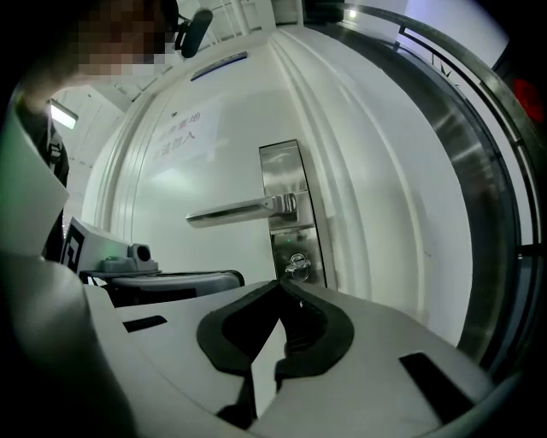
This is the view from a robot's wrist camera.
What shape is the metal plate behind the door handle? It is a tall, narrow rectangle.
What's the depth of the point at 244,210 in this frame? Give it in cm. 12.6
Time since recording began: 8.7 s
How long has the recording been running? The recording has been running for 8.7 s.
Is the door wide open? No, it looks closed
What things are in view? A white door, a metal handle with a lock, gripper jaws, a railing and part of a person
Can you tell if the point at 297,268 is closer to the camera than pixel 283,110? Yes.
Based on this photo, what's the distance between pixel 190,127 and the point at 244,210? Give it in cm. 34.1
